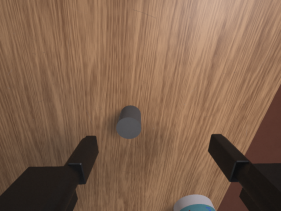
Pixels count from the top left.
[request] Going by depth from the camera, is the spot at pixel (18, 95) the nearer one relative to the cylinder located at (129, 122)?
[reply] No
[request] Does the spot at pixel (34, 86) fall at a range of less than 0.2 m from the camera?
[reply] Yes
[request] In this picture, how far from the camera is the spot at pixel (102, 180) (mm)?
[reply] 209
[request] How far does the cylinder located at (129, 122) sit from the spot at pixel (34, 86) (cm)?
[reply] 11.8
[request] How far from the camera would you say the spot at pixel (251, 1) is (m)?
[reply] 0.123
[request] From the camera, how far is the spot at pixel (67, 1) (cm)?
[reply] 12.2
